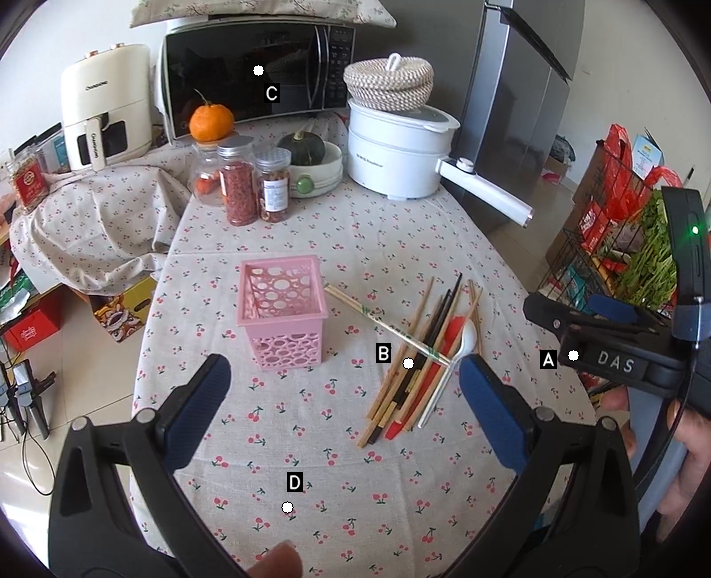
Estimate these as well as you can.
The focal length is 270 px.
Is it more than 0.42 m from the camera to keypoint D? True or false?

false

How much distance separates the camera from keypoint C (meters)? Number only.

0.440

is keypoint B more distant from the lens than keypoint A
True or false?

true

